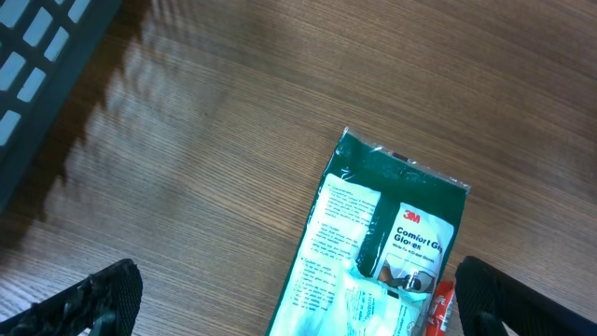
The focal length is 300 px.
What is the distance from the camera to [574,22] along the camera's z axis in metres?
0.341

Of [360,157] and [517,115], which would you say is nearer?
[360,157]

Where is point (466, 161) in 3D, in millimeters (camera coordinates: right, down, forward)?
(167, -7, 300)

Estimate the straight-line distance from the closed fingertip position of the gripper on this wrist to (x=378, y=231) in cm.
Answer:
18.6

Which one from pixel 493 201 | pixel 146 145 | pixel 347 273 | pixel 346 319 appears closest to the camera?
pixel 346 319

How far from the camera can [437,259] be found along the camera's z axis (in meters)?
0.268

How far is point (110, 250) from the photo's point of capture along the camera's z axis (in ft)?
0.844

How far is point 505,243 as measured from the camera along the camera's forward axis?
28.9cm

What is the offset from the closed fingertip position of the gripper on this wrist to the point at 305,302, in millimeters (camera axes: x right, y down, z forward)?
(6, 75, 151)

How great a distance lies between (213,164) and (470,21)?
0.315 meters

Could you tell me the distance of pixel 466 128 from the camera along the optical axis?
306mm

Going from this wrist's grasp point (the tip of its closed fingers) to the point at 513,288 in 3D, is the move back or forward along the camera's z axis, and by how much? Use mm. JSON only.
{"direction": "back", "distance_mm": 24}

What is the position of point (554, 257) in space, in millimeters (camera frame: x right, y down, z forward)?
(248, 86, 292)

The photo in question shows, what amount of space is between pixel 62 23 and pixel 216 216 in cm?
19.1

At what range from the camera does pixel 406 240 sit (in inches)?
10.50

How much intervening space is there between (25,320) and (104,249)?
0.751 feet

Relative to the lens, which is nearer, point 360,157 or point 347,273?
point 347,273

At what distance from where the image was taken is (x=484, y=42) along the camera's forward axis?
0.326 meters

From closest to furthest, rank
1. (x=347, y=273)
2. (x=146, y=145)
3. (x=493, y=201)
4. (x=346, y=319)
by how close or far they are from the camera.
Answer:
1. (x=346, y=319)
2. (x=347, y=273)
3. (x=146, y=145)
4. (x=493, y=201)

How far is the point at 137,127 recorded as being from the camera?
277mm

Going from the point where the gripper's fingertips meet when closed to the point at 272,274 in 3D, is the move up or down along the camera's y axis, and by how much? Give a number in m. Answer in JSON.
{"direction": "down", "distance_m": 0.059}

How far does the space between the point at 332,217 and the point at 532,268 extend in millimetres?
203

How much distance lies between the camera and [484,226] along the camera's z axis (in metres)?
0.290

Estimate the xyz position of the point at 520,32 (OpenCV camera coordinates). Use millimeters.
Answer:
(245, -152, 332)

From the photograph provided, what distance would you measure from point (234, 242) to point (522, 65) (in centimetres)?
35.3

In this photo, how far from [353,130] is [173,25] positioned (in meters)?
0.204

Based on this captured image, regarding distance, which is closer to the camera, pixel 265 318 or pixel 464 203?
pixel 265 318
